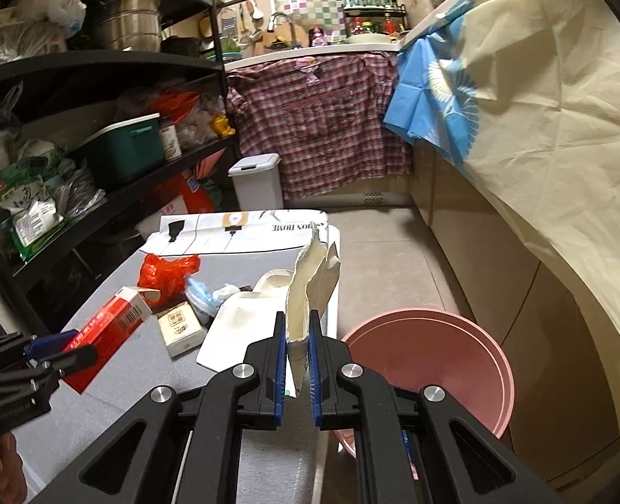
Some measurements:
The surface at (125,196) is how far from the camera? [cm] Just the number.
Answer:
50.7
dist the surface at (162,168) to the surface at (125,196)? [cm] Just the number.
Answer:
19.1
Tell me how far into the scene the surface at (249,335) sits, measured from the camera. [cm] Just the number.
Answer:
18.0
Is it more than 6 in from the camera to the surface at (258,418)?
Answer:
No
